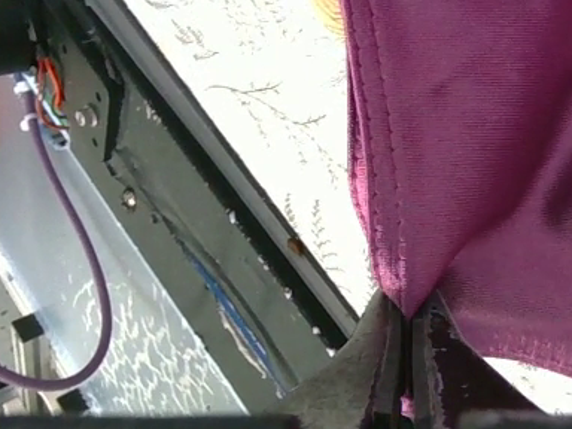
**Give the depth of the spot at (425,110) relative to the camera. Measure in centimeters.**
Close to 12.2 centimeters.

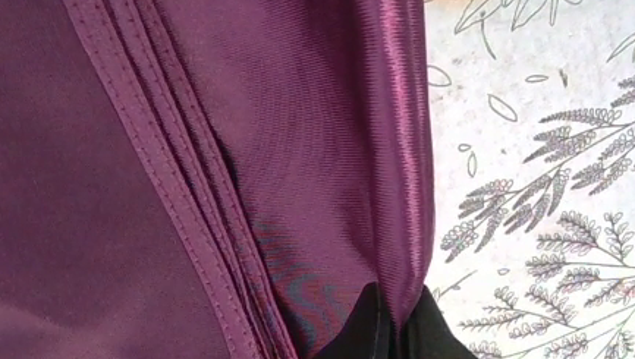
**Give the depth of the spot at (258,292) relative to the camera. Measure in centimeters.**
Close to 18.6 centimeters.

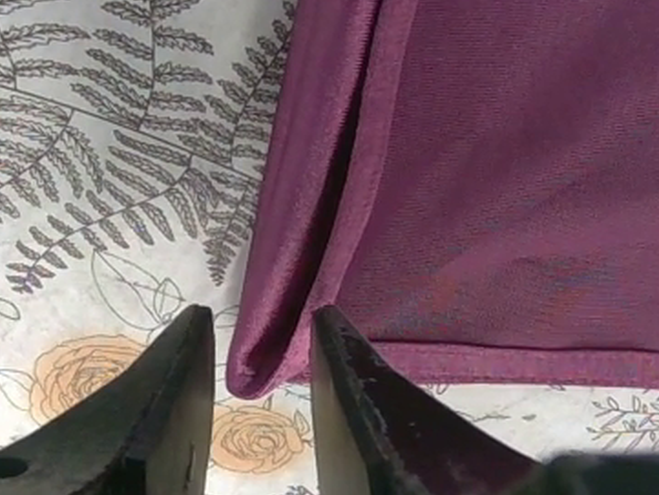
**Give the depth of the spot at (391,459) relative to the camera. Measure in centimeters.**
Close to 7.9 centimeters.

